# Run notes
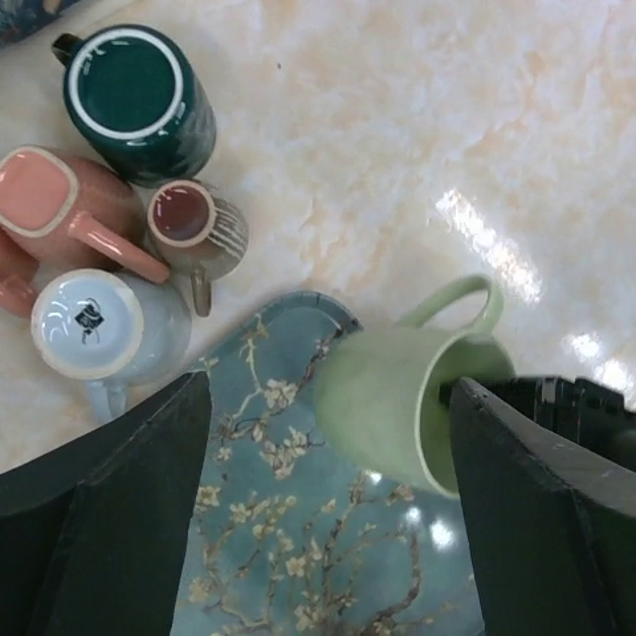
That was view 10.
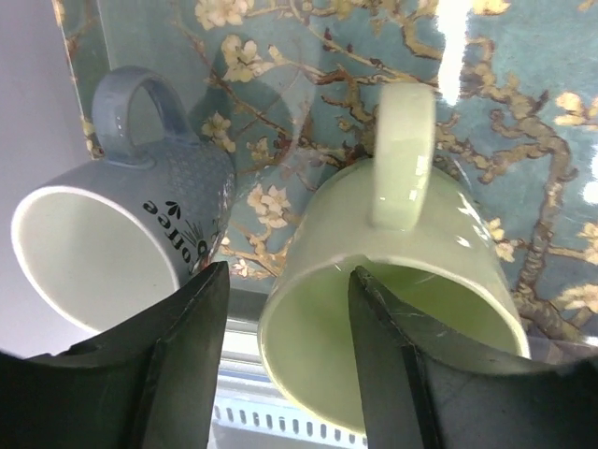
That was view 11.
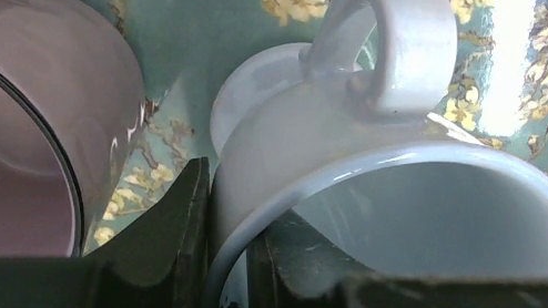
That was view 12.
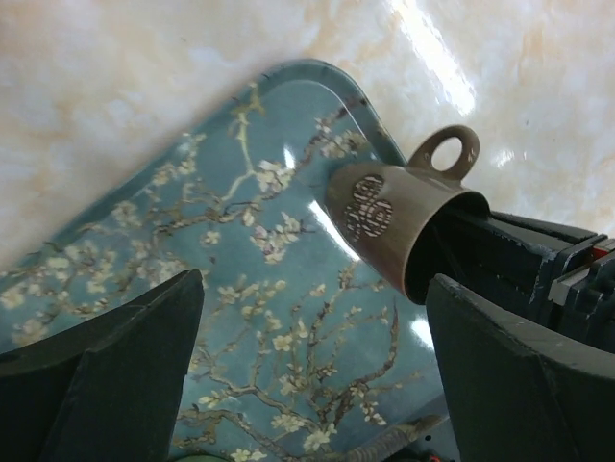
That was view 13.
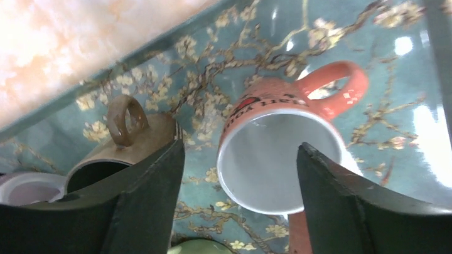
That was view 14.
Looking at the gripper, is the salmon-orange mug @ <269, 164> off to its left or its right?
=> right
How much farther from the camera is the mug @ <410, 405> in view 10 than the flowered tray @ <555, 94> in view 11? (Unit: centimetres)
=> 11.5
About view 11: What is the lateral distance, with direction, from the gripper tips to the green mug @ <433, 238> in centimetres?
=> right by 4.4
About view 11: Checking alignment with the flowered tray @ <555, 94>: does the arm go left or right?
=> right
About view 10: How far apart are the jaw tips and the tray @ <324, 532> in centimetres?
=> 31.1
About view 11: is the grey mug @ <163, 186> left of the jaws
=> yes
